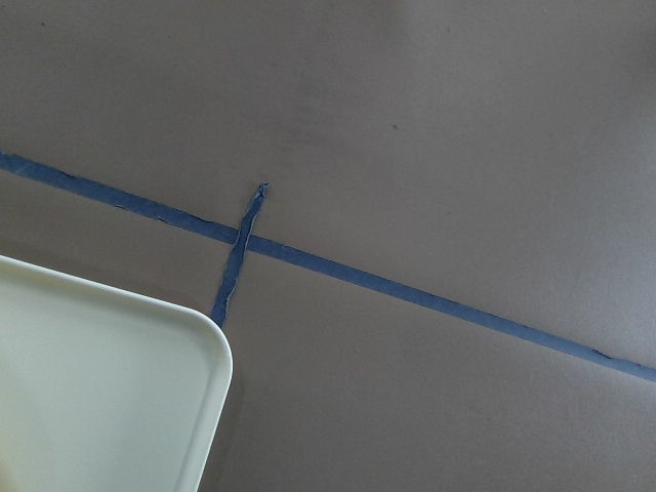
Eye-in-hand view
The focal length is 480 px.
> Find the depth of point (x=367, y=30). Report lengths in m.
0.336 meters
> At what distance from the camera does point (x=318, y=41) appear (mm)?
323 millimeters
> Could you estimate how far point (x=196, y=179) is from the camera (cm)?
28.8 centimeters
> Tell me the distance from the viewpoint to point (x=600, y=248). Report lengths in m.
0.386 meters
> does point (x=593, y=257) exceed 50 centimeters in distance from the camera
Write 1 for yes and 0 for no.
0
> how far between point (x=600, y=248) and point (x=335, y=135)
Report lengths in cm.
23.7 centimeters
